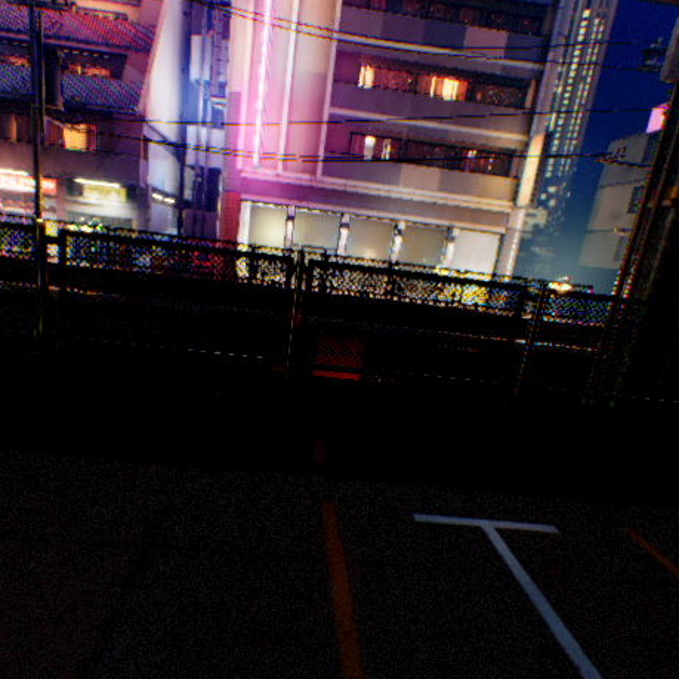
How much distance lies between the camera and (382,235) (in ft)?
109

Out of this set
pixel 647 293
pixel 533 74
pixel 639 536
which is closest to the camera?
pixel 639 536

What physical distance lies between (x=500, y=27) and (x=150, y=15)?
1779cm

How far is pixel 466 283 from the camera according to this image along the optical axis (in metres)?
5.19

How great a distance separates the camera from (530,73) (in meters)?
24.8

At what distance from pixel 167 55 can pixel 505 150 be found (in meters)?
18.6

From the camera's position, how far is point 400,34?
23806 mm

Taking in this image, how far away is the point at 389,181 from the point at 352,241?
8.26m

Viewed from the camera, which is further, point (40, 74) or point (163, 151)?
point (163, 151)

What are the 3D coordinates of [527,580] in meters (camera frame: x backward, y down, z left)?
(-3.71, 1.92, -1.47)

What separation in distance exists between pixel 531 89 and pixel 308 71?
37.6ft

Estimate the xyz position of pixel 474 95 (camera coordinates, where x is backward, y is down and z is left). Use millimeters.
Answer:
(-26338, -12534, -6843)

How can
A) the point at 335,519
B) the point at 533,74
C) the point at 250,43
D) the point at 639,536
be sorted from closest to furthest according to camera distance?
1. the point at 335,519
2. the point at 639,536
3. the point at 250,43
4. the point at 533,74

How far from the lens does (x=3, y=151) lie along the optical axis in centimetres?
2205

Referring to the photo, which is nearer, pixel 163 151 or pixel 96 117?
pixel 96 117

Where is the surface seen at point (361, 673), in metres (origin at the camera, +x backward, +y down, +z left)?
(-2.60, 1.94, -0.12)

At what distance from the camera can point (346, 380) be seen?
5.24 meters

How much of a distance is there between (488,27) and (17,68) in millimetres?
23090

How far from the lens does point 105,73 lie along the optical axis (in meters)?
25.0

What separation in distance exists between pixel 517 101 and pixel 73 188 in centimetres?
2338

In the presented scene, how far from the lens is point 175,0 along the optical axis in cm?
2641

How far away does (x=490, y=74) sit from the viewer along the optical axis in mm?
24658

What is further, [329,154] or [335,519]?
[329,154]
